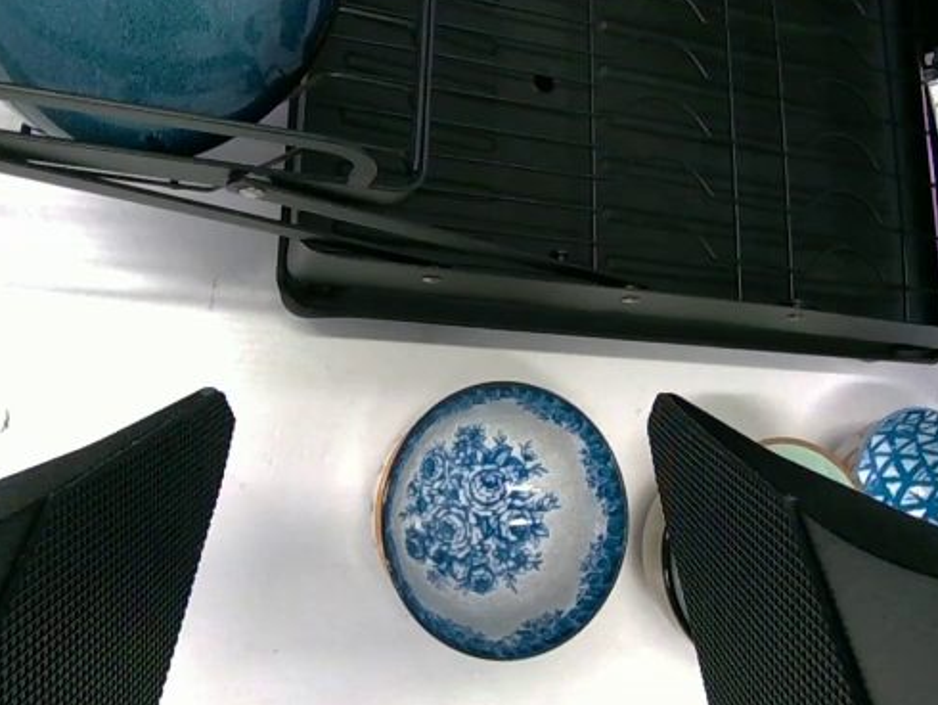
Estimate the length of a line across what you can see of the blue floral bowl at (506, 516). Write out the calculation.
Actual size ≈ 11.8 cm
Opposite edges: (502, 382), (502, 659)
Size in the image = 659 - 382 = 277 px
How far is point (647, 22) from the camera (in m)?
0.46
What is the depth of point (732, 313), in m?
0.38
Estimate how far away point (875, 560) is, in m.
0.07
